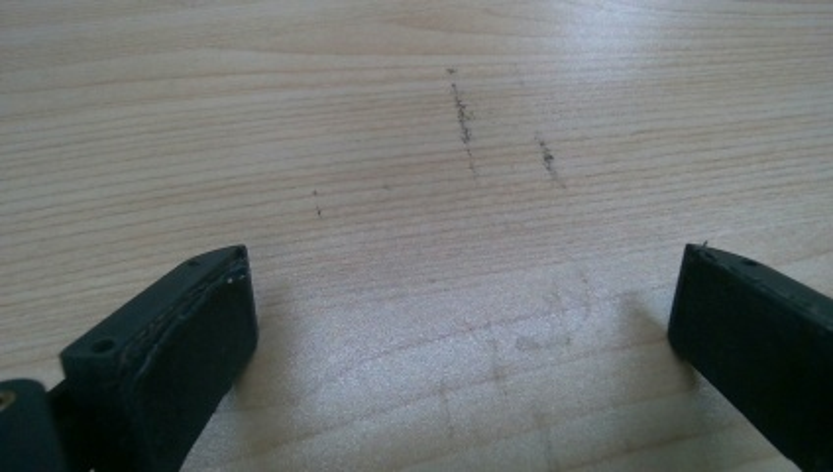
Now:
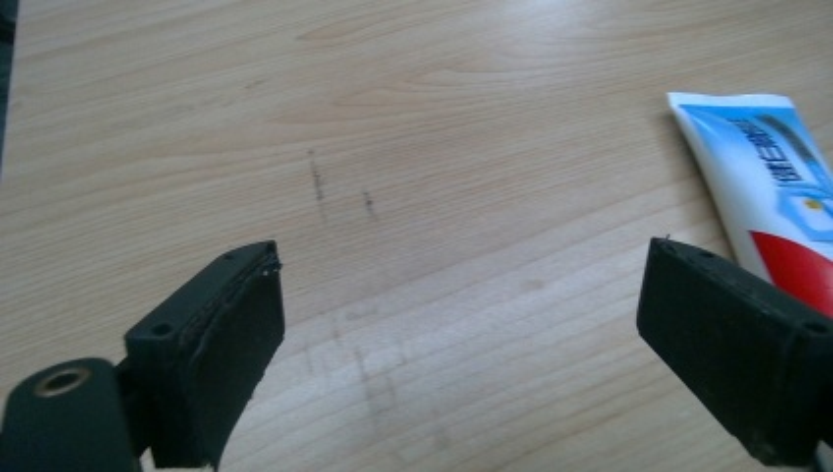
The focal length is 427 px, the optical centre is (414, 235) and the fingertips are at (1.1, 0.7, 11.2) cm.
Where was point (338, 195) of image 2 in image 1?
[497, 139]
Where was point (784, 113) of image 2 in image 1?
out of view
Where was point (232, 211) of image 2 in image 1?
[323, 139]
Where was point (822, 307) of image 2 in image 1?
out of view
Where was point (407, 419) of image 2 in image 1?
out of view
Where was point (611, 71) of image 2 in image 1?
out of view
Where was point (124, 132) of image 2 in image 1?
[169, 10]
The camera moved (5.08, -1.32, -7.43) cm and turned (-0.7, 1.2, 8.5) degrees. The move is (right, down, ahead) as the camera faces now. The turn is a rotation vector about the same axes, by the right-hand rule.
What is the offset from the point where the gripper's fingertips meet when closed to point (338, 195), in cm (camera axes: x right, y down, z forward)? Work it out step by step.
In image 1: (497, 139)
Lens distortion: small
Without the rotation = (497, 139) rotated by (0.7, -1.2, -8.5) degrees = (473, 123)
Disparity in x = 473 - 338 = 135 px
Pixels from centre = 473 - 414 = 59 px
Depth = (focal length · move right - pixels from centre · move ahead) / disparity = (427 · 5.08 - 59 · (-7.43)) / 135 = (2169.16 - (-438.37)) / 135 = 2607.53 / 135 = 19.3 cm
Right of the camera = (x - centre x) · depth / focal length = (338 - 414) · 19.3 / 427 = -3.4 cm
Down from the camera = (y - centre y) · depth / focal length = (195 - 235) · 19.3 / 427 = -1.8 cm
From the fingertips = (right, down, depth) - fingertips = (-3.4, -1.8, 19.3) - (1.1, 0.7, 11.2) = (-4.5, -2.5, 8.1) cm
Between the fingers? no
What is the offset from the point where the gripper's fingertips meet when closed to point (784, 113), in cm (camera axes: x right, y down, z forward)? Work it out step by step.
In image 1: out of view, so can't triangulate
Depth by eye ≈ 19.1 cm
Right of the camera ≈ 16.8 cm
Down from the camera ≈ -5.5 cm
From the fingertips = (right, down, depth) - fingertips = (16.8, -5.5, 19.1) - (1.1, 0.7, 11.2) = (15.7, -6.2, 7.9) cm
Between the fingers? no
